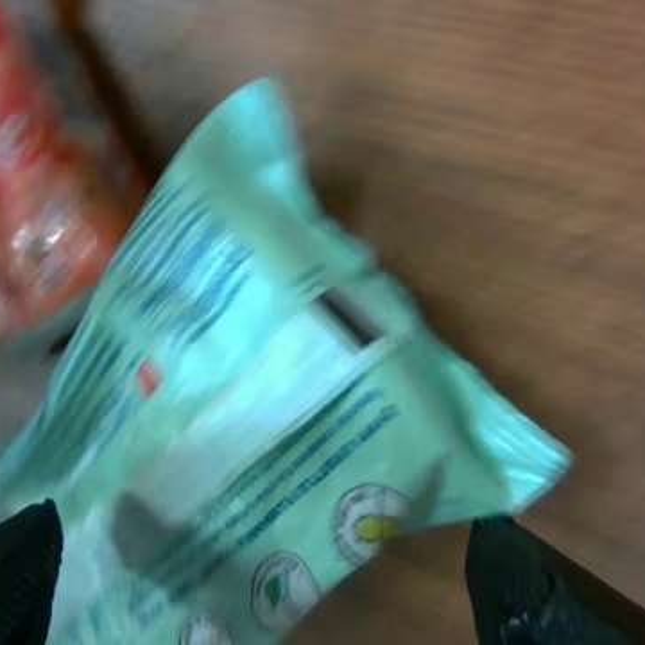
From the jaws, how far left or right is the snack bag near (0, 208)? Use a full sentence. For the fingers to line up with the snack bag near (0, 208), the hand should shift 0.048 m left.
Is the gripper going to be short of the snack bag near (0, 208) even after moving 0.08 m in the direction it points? no
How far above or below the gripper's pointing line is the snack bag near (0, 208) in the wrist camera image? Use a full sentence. In the wrist view, the vertical jog that puts the tool tip in line with the snack bag near (0, 208) is 0.046 m up.
